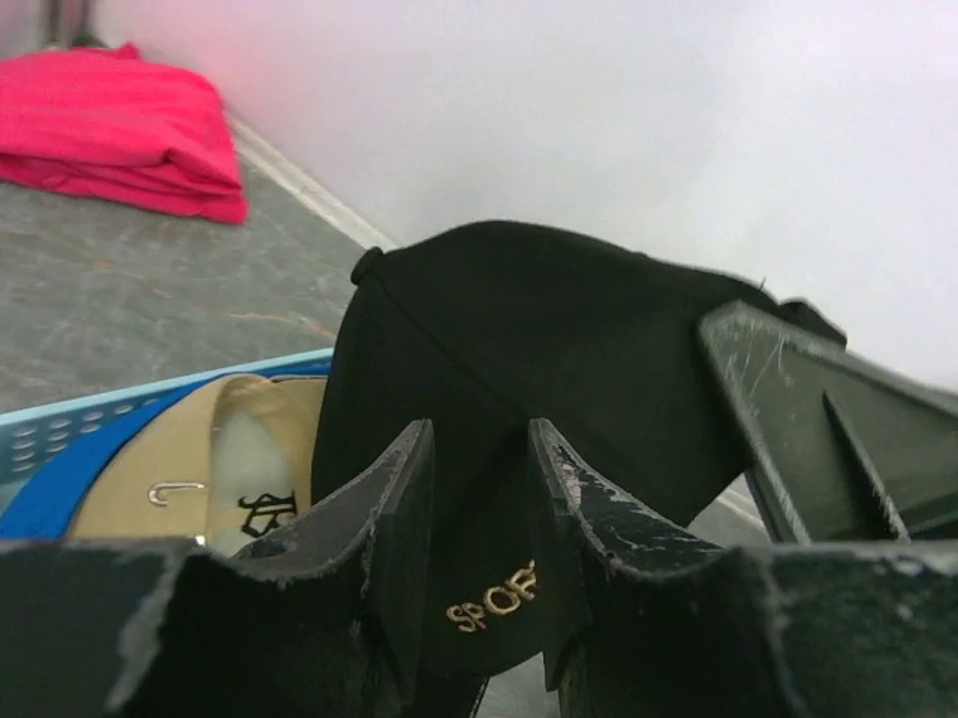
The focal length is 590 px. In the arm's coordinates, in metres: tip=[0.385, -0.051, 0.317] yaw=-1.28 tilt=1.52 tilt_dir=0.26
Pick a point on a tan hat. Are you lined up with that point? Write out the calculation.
Tan hat: pixel (241, 448)
Spot straight below the gripper: (453, 450)
Offset right in the picture: about -0.010 m
Offset up in the picture: about 0.097 m
Picture right, in the arm's axes = (cos(yaw), sin(yaw)) = (cos(-1.28), sin(-1.28)) = (0.287, -0.958)
Picture up, in the arm's axes = (-sin(yaw), cos(yaw)) = (0.958, 0.287)
Move = offset right * picture right + offset up * picture up = -0.010 * (0.287, -0.958) + 0.097 * (0.958, 0.287) = (0.090, 0.037) m
Goal = tip + move = (0.385, -0.051) + (0.090, 0.037) = (0.475, -0.014) m
Length of the move = sqrt(0.090^2 + 0.037^2) = 0.097 m
Lined up (within 0.02 m)? 0.097 >= 0.02, so no
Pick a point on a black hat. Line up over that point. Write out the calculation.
Black hat: pixel (487, 328)
Spot straight below the gripper: (453, 450)
Offset right in the picture: about 0.000 m
Offset up in the picture: about 0.031 m
Picture right, in the arm's axes = (cos(yaw), sin(yaw)) = (cos(-1.28), sin(-1.28)) = (0.287, -0.958)
Picture up, in the arm's axes = (-sin(yaw), cos(yaw)) = (0.958, 0.287)
Move = offset right * picture right + offset up * picture up = 0.000 * (0.287, -0.958) + 0.031 * (0.958, 0.287) = (0.030, 0.009) m
Goal = tip + move = (0.385, -0.051) + (0.030, 0.009) = (0.415, -0.042) m
Length of the move = sqrt(0.030^2 + 0.009^2) = 0.031 m
Lined up before moving (within 0.02 m)? 0.031 >= 0.02, so no
